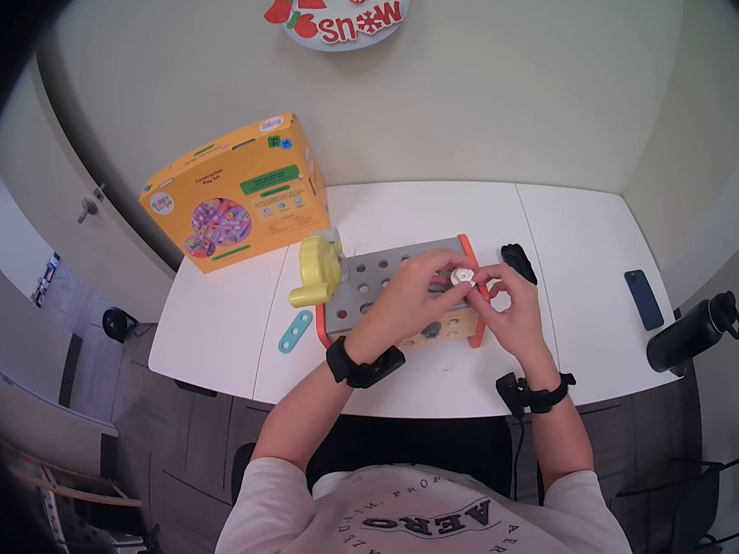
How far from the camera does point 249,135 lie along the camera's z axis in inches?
18.28

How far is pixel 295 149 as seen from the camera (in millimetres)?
503

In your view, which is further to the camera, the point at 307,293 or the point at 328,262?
the point at 328,262

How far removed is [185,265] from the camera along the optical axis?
2.454ft

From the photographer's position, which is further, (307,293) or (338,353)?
(338,353)

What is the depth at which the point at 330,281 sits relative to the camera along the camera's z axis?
31.3cm

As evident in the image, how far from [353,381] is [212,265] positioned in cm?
58.2

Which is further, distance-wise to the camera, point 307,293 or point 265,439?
point 265,439

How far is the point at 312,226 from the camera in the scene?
668mm

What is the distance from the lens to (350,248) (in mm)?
667

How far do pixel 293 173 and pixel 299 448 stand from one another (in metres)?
0.493

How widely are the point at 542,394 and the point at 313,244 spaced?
1.107 feet

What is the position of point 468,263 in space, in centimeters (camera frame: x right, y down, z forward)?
(12.0, -1.7, 33.2)

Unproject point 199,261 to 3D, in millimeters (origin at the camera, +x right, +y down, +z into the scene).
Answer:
(-468, -43, 678)

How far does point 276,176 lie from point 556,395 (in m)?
0.620

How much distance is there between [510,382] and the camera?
1.154ft

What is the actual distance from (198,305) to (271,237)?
270 mm

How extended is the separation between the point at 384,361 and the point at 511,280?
185mm

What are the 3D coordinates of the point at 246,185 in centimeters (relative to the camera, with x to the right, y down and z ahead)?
(-26.3, -19.1, 54.2)

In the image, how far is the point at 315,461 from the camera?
0.528 m

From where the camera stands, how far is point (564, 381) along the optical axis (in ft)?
0.987
